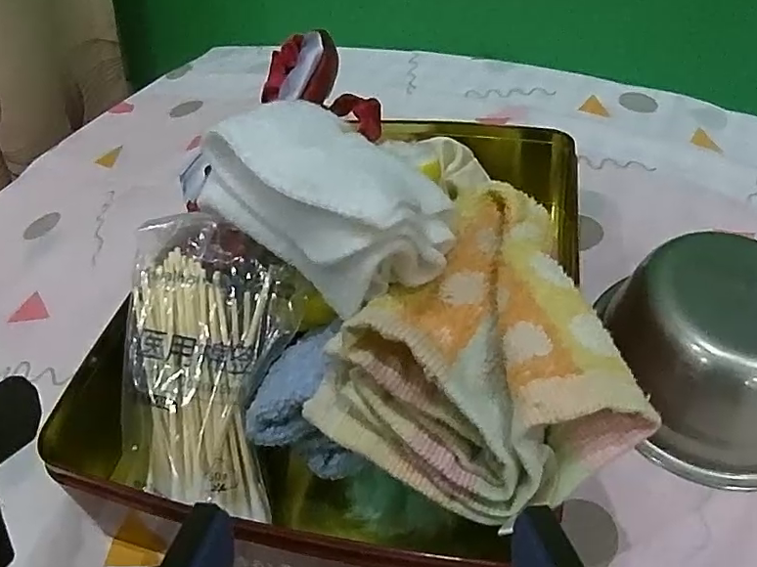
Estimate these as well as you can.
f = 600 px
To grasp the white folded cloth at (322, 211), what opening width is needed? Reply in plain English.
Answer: The real-world width of the white folded cloth at (322, 211) is close to 46 mm.
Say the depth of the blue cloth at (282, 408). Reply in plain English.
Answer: The blue cloth at (282, 408) has a depth from the camera of 186 mm.
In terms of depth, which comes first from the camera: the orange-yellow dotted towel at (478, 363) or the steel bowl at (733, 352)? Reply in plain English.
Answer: In the depth comparison of the orange-yellow dotted towel at (478, 363) and the steel bowl at (733, 352), the closer one is the orange-yellow dotted towel.
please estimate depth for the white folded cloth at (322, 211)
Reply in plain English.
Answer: The white folded cloth at (322, 211) appears at a camera distance of 168 mm.
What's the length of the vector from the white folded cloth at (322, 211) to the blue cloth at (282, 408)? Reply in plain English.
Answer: The Euclidean distance from the white folded cloth at (322, 211) to the blue cloth at (282, 408) measures 62 mm.
